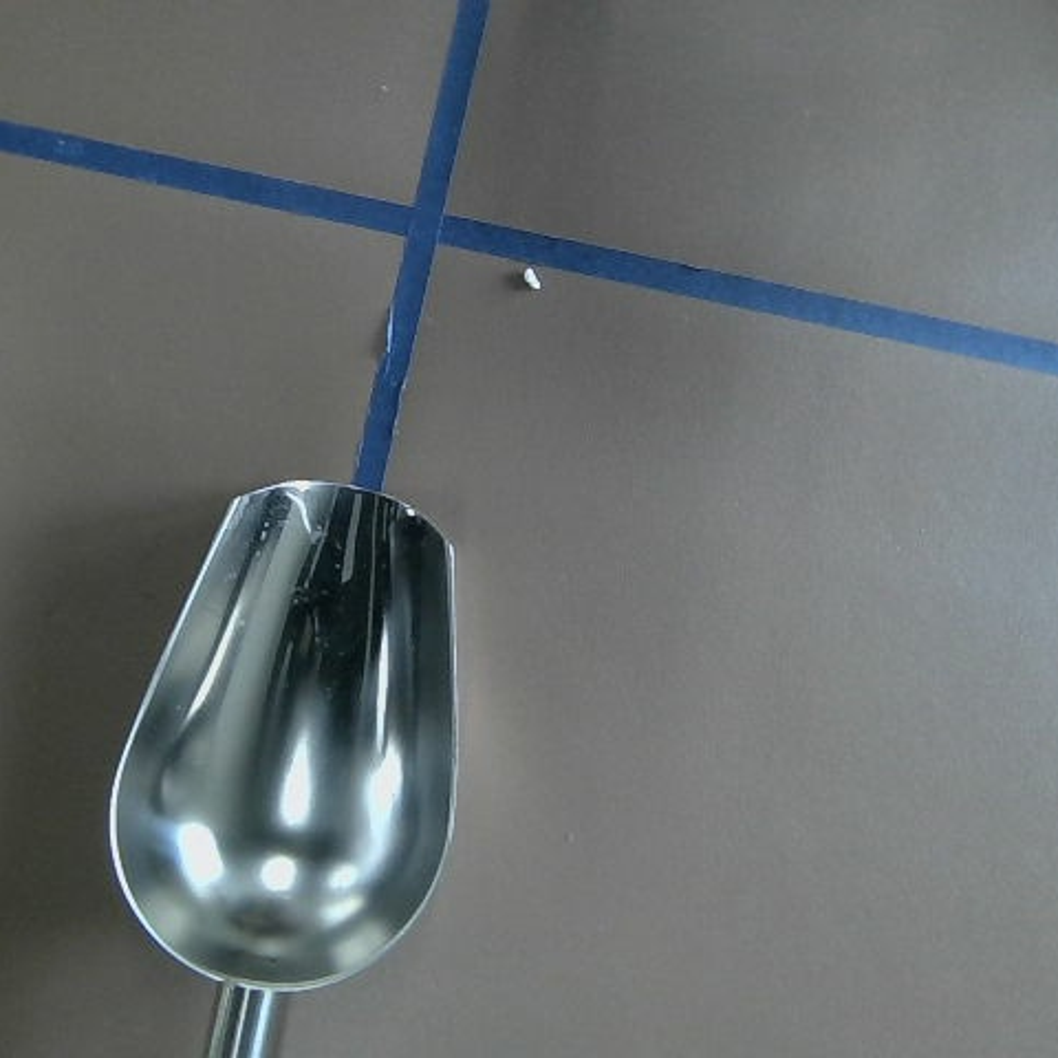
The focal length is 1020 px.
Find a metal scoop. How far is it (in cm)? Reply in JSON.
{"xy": [285, 783], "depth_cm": 30.8}
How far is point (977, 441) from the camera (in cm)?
33.6
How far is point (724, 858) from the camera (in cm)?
33.4
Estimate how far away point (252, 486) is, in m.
0.336
